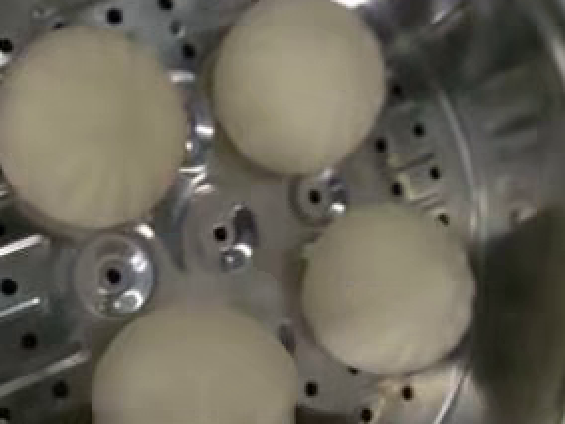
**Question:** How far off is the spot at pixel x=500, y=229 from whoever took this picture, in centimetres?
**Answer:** 32.8 centimetres

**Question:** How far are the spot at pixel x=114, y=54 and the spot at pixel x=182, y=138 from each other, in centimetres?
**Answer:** 4.0 centimetres

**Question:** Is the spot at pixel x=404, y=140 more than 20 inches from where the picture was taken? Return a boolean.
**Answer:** false

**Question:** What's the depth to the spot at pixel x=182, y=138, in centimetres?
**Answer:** 25.8 centimetres

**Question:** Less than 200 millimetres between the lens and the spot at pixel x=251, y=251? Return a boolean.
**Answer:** false

